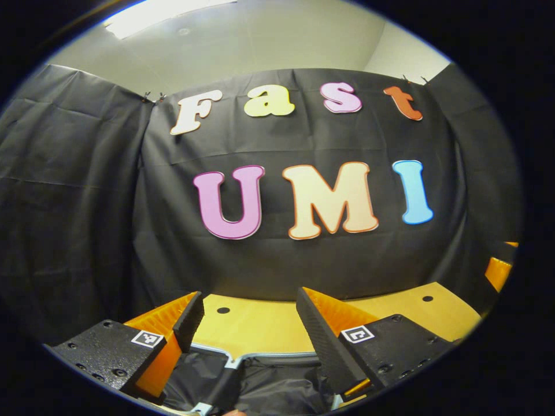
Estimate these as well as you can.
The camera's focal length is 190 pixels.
Out of the spot at pixel (297, 274) and the spot at pixel (242, 72), the one further from the camera is the spot at pixel (242, 72).
Of the spot at pixel (326, 304) and the spot at pixel (130, 132), the one farther from the camera is the spot at pixel (130, 132).
The scene depth at the spot at pixel (182, 197) is 30 in.
From the viewpoint of this photo, the spot at pixel (270, 319) is 21 in away.
Relative to the camera, the spot at pixel (354, 89) sits at a depth of 27 in.
